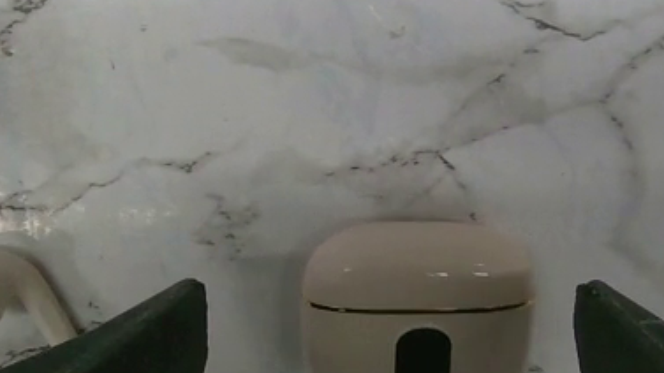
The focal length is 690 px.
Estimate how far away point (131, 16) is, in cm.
14.7
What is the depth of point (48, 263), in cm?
16.0
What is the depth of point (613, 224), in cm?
17.3
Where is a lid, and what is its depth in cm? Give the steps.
Position in the image: (374, 264)
Opposite edges: (307, 266), (529, 266)
Size in the image = 529 - 307 = 222 px
Actual size: about 4.9 cm
Depth = focal length * actual size / size in the image = 690 * 4.9 / 222 = 15.2 cm
